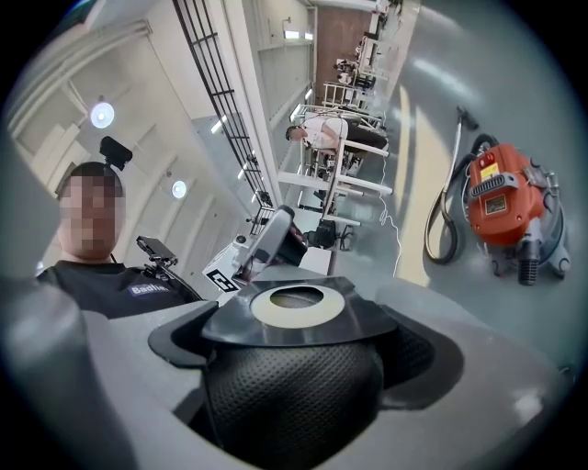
range to pixel (213, 148)	4.4m.
depth to pixel (409, 176)	1.1m.
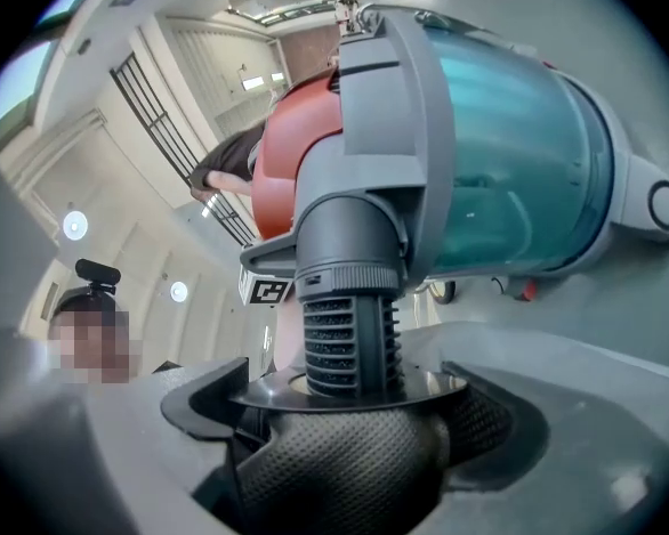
range to pixel (194, 334)	4.7m.
depth to pixel (199, 269)	5.3m.
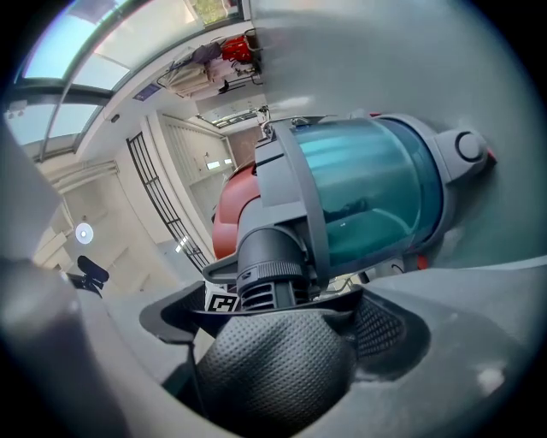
range to pixel (195, 170)	3.7m.
depth to pixel (175, 150)	2.5m.
